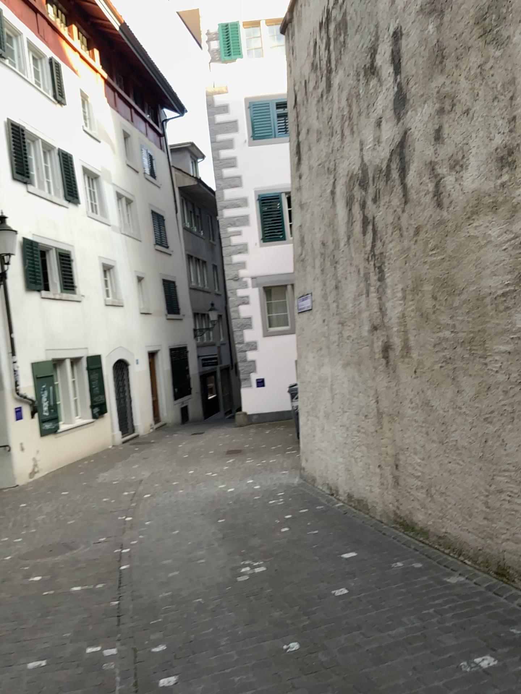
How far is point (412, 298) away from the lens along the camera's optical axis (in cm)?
475

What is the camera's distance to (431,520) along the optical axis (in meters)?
4.68

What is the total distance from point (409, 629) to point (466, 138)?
9.78ft

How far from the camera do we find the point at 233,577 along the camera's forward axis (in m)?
4.61

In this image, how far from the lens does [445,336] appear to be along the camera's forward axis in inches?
167

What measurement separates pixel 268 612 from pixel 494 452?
1.78 meters

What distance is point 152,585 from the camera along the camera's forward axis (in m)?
4.68

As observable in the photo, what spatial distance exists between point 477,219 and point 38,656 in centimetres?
383

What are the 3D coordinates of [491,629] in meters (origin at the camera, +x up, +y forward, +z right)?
(-1.55, 3.12, 1.24)

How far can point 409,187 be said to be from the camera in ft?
15.0

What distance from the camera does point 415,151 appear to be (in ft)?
14.5

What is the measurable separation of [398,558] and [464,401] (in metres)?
1.35

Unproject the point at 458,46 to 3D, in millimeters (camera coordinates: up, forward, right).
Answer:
(1919, 3809, 1302)

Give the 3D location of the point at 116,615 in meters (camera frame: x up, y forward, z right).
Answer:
(-1.96, 4.13, -1.01)

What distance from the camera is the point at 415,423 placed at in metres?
4.90

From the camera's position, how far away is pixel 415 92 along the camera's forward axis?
438cm

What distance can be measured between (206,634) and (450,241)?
3.03 metres
